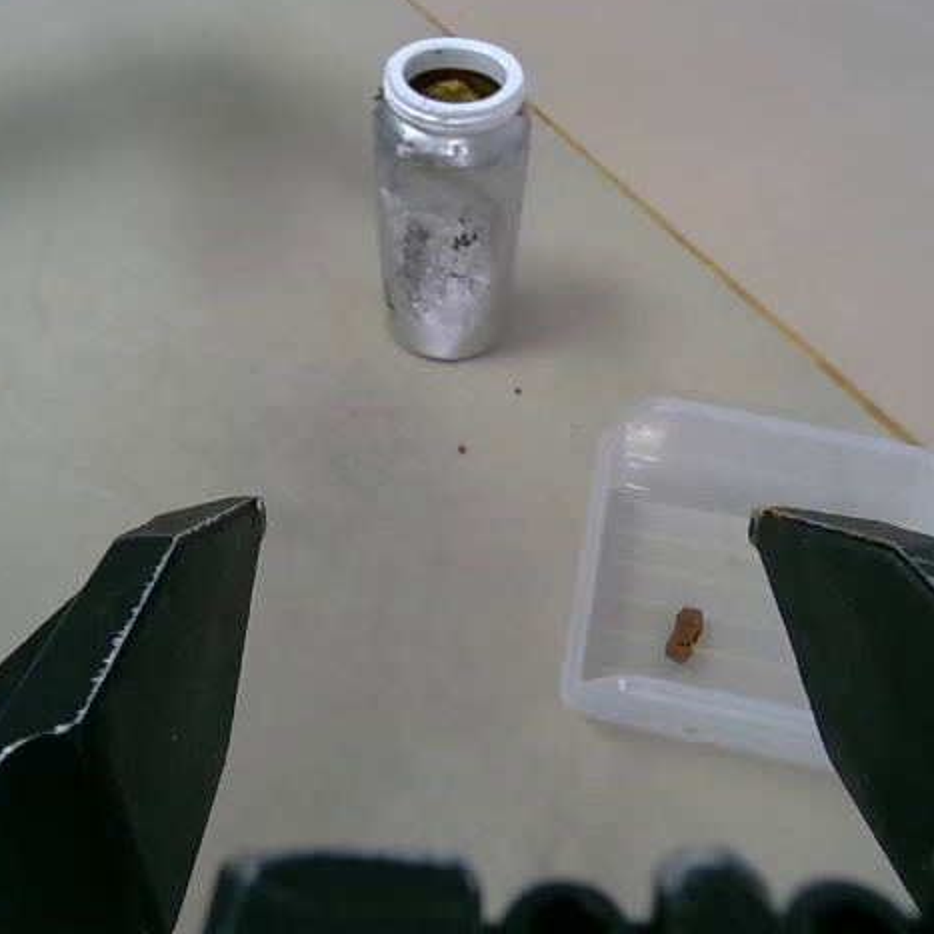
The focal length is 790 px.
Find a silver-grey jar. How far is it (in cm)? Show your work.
Position in the image: (451, 159)
Edge pixels: (452, 39), (452, 359)
Apparent span = 359 - 39 = 320 px
Physical span ≈ 11.3 cm
Depth = focal length · physical span / apparent span = 790 · 11.3 / 320 = 27.9 cm
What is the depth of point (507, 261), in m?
0.292
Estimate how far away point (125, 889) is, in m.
0.065
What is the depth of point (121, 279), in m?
0.343
